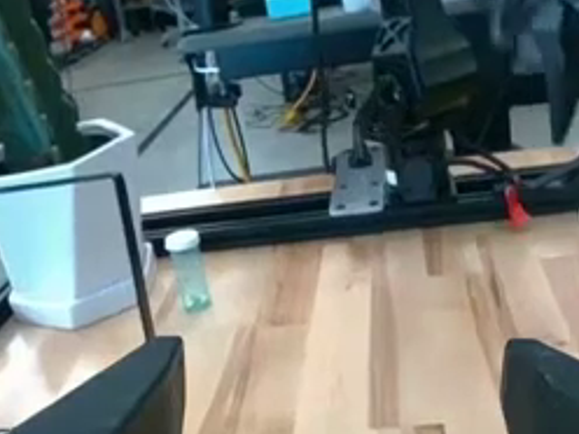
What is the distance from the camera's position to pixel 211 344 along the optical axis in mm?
557

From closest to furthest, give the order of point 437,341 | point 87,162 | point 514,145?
point 437,341, point 87,162, point 514,145

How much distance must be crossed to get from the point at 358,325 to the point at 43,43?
33.6 centimetres

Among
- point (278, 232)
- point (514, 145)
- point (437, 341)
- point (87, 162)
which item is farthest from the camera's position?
point (514, 145)

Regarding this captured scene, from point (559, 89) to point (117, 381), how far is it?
0.453 m

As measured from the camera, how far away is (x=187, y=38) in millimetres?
1029

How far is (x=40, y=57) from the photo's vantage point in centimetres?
60.0

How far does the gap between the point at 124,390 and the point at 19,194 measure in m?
0.523

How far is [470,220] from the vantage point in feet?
2.215

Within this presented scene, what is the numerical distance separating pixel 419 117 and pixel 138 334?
0.289 m

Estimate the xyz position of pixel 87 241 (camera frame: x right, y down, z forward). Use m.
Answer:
(-0.158, 0.020, 0.589)

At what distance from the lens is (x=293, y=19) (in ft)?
3.318

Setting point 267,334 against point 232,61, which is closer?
point 267,334

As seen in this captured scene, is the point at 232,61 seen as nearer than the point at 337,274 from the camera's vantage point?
No

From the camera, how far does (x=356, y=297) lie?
23.05 inches

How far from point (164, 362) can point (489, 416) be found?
371mm

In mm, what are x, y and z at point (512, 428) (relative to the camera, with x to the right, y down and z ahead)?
(30, 29, 102)

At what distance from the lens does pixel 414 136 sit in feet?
2.171

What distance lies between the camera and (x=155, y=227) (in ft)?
2.504

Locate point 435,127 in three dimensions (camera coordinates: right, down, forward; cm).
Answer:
(12.5, -7.7, 65.5)

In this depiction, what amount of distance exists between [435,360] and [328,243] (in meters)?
0.217

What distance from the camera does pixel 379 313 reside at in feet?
1.825

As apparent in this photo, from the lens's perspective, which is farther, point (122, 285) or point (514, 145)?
point (514, 145)
